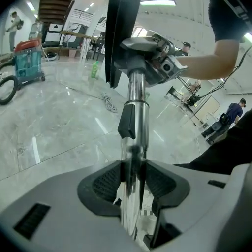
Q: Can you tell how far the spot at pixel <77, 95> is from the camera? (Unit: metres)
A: 0.575
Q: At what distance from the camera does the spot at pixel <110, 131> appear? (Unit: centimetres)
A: 47.5
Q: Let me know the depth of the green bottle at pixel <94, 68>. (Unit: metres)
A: 0.883
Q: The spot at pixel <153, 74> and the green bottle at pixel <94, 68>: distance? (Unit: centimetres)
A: 111.4
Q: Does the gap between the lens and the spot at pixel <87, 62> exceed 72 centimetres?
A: Yes
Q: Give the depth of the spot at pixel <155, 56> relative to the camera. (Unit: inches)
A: 5.8
